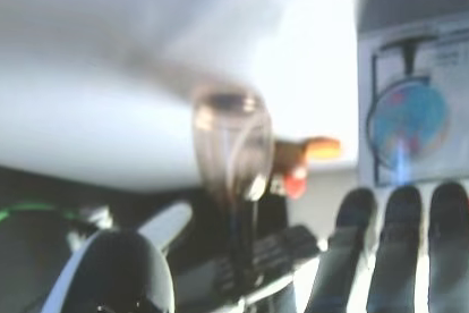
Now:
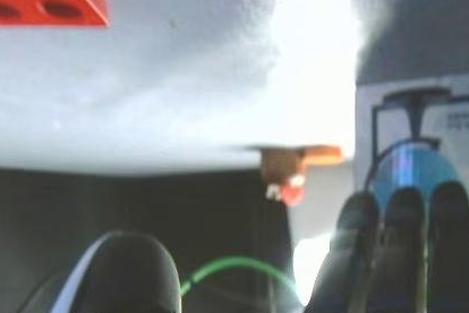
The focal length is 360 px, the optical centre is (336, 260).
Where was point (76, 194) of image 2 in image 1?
[84, 201]
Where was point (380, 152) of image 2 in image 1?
[379, 91]
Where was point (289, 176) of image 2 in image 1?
[292, 168]
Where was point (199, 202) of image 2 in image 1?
[202, 213]
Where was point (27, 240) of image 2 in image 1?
[34, 241]
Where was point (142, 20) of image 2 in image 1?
out of view
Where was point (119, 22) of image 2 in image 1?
out of view
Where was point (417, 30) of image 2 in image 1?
out of view
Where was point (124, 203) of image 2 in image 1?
[129, 214]
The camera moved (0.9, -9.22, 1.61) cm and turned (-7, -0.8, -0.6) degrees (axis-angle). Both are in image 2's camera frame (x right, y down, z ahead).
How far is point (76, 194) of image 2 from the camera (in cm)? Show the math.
Match in image 1: (84, 201)
Lens distortion: too large to triangulate
Estimated depth ≈ 76.1 cm
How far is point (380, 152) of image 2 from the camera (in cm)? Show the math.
Match in image 1: (379, 91)
Lens distortion: small
With the camera's turn undone = (379, 91) rotated by (7, 0.8, 0.6) degrees = (389, 34)
Parallax in y = 34 - 152 = -118 px
Pixels from centre = 34 - 260 = -226 px
Depth = (focal length * move down - pixels from centre * move ahead) / parallax = (360 * (-9.22) - (-226) * 1.61) / (-118) = (-3319.2 - (-363.86)) / (-118) = -2955.34 / (-118) = 25.0 cm
